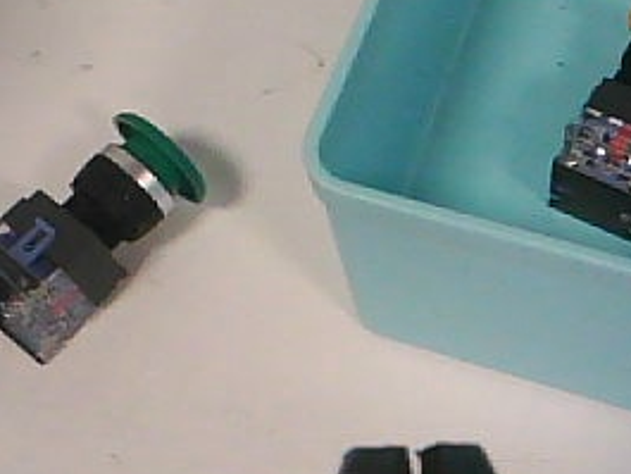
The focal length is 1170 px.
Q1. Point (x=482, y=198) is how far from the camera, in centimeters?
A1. 39.7cm

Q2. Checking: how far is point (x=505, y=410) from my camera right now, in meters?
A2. 0.361m

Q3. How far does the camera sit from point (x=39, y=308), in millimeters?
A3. 355mm

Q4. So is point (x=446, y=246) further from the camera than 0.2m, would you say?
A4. Yes

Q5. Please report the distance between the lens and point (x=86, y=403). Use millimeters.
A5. 370mm

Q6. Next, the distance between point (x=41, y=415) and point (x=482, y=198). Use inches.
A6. 6.3in

